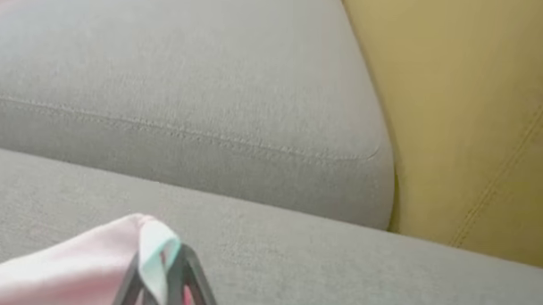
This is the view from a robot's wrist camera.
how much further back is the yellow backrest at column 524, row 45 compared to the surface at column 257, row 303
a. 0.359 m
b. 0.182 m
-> b. 0.182 m
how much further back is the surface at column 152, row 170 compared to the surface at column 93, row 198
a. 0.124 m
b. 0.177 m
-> b. 0.177 m
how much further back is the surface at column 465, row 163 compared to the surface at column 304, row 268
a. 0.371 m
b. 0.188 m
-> b. 0.188 m
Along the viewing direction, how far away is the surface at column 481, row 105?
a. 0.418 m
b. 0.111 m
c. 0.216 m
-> a. 0.418 m
